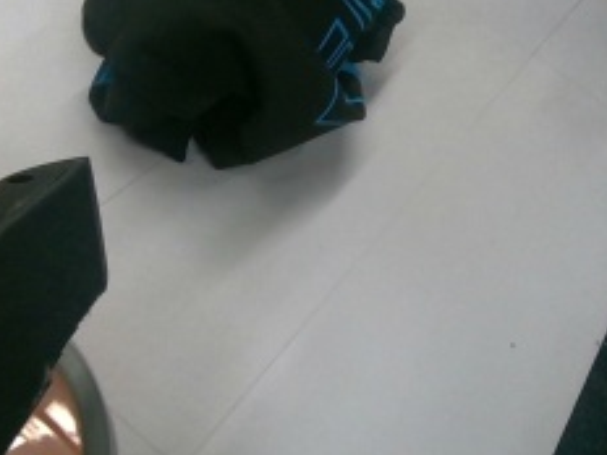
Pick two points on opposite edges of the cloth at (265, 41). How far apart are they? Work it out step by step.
Real span ≈ 13.6 cm
Endpoints: (87, 41), (388, 41)
Apparent span = 388 - 87 = 301 px
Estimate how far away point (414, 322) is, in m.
0.236
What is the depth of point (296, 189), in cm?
25.4
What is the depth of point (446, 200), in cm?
27.5
